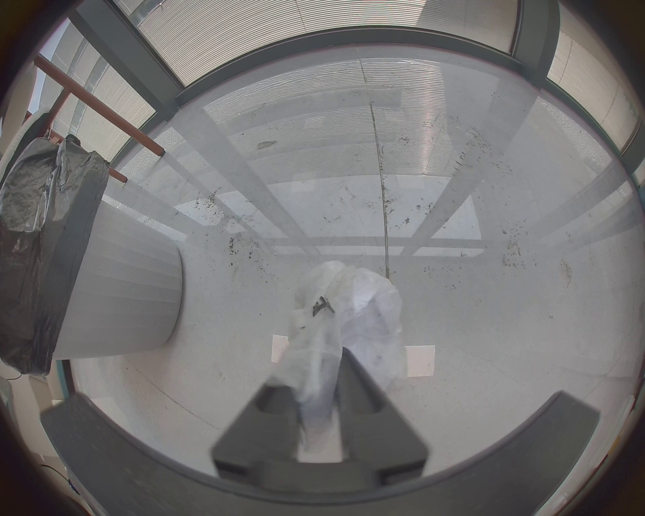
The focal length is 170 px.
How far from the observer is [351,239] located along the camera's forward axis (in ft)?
0.537

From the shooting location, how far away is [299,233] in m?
0.178

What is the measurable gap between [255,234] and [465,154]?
0.275m

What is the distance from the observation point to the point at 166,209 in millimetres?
263

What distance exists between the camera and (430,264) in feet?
0.462

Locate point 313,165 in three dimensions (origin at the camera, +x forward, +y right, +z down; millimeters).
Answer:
(197, -9, -113)

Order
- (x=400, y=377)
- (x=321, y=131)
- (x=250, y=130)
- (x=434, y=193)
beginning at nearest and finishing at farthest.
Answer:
(x=400, y=377) → (x=434, y=193) → (x=321, y=131) → (x=250, y=130)

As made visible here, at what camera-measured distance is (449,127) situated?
17.1 cm

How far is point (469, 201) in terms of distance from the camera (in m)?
0.144

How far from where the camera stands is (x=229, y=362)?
160 millimetres

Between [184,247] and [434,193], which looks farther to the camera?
[184,247]

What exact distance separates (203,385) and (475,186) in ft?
1.298

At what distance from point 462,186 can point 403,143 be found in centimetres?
8.8

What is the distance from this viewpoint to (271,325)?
0.526 ft

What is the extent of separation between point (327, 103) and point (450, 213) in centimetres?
25.6

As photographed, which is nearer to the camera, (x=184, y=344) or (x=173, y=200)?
(x=184, y=344)

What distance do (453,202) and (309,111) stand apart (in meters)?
0.254

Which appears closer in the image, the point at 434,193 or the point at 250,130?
the point at 434,193

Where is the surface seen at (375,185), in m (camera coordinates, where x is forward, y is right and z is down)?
(0.172, 0.058, -0.077)

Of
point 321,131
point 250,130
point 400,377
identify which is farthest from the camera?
point 250,130

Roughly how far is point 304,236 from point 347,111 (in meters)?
0.212

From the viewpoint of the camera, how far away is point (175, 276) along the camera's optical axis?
0.185m

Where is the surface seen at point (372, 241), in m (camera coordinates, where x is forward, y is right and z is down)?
(0.158, 0.048, -0.016)
